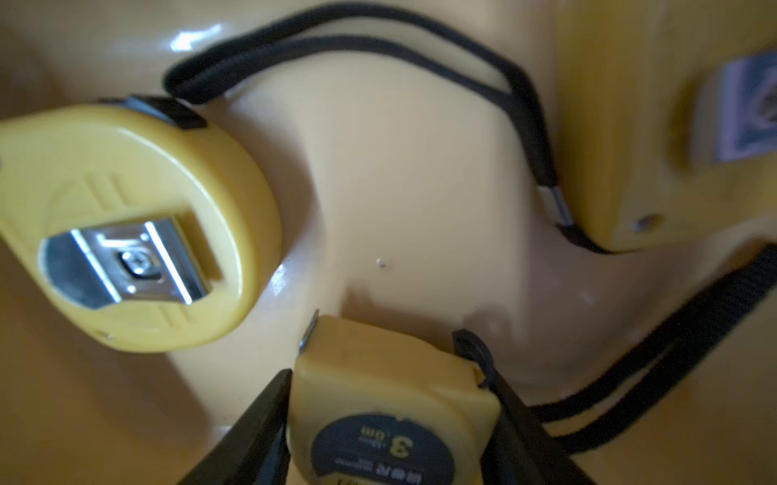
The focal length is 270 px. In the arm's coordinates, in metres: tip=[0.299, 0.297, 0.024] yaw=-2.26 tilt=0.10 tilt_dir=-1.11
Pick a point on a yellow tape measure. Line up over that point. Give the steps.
Yellow tape measure: pixel (395, 419)
Spot straight below the gripper: (384, 389)
Error right in the picture ≈ 0.001 m
Error up in the picture ≈ 0.016 m (as if seen from straight overhead; perspective puts the point's pixel below the landing spot)
Picture right, in the arm's axes = (cos(yaw), sin(yaw)) = (cos(-2.26), sin(-2.26)) = (-0.636, -0.772)
Picture up, in the arm's axes = (-sin(yaw), cos(yaw)) = (0.772, -0.636)
Move = error right · picture right + error up · picture up = 0.001 · (-0.636, -0.772) + 0.016 · (0.772, -0.636) = (0.012, -0.011) m
Target = tip + move = (0.299, 0.297) + (0.012, -0.011) = (0.311, 0.286) m
Distance to move = √(0.012² + (-0.011)²) = 0.016 m
Already lined up (within 0.02 m)? 0.016 < 0.02, so yes
